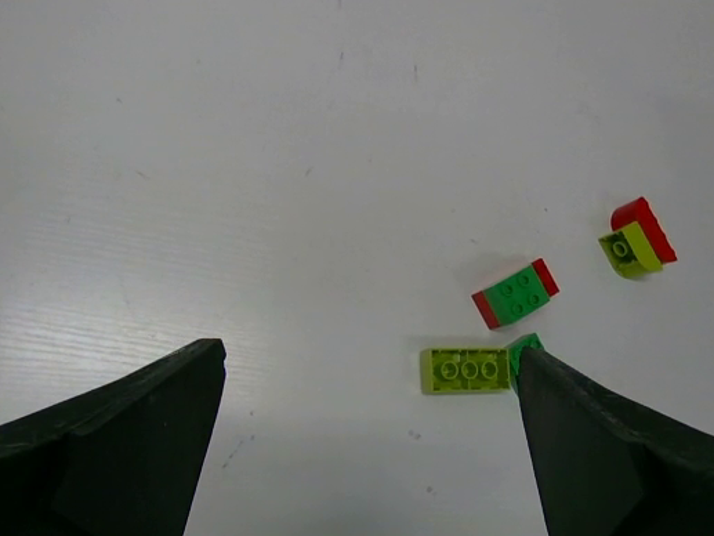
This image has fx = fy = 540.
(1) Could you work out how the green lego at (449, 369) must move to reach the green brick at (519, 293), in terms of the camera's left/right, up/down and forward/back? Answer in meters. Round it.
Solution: Right: 0.05 metres, up: 0.06 metres, back: 0.00 metres.
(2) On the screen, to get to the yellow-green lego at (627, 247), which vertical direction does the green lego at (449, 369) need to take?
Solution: Up.
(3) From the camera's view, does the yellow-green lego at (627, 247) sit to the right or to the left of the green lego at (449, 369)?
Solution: Right.
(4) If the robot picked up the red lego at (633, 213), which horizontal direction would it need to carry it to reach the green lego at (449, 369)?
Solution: Left.
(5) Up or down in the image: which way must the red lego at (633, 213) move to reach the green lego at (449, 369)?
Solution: Down.
